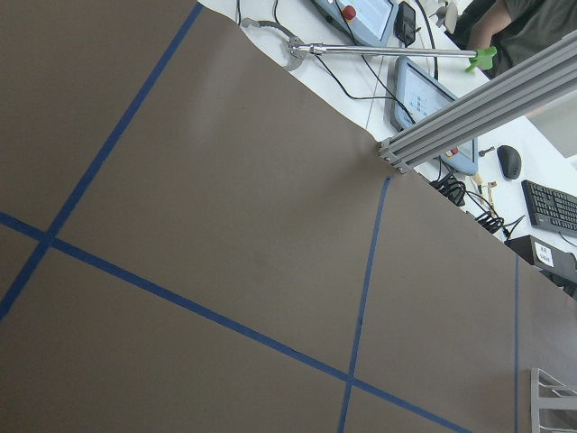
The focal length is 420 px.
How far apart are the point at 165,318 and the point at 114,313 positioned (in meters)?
0.052

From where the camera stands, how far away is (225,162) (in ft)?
1.791

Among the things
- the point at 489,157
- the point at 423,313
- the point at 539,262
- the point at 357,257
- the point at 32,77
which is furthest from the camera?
the point at 489,157

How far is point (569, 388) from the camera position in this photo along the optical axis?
83.2cm

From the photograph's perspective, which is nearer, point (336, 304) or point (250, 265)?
point (250, 265)

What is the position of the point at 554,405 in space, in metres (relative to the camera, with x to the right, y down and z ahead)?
(0.475, 0.335, 0.746)

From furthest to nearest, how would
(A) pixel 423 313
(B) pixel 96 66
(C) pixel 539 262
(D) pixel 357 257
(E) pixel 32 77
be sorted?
(C) pixel 539 262, (A) pixel 423 313, (D) pixel 357 257, (B) pixel 96 66, (E) pixel 32 77

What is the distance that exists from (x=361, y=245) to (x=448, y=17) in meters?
1.344

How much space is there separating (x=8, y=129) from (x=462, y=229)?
0.744 m

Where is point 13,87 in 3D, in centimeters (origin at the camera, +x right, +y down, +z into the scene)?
(-28.1, -13.4, 42.4)

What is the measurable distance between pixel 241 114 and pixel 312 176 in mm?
138

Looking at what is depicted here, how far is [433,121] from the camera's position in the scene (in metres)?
0.640

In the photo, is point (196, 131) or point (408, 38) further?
point (408, 38)

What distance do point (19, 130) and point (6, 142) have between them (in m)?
0.018

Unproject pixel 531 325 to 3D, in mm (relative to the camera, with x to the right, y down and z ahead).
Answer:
(501, 220, 864)

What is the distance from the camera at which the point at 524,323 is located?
85.0 cm

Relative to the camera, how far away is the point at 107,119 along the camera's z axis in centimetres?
47.2

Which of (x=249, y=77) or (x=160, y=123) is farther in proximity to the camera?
(x=249, y=77)

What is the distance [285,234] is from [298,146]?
0.478 ft

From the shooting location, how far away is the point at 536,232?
1231 millimetres

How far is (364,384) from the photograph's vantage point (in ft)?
1.875

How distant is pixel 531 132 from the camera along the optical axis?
1.423m

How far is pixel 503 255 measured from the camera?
34.61 inches
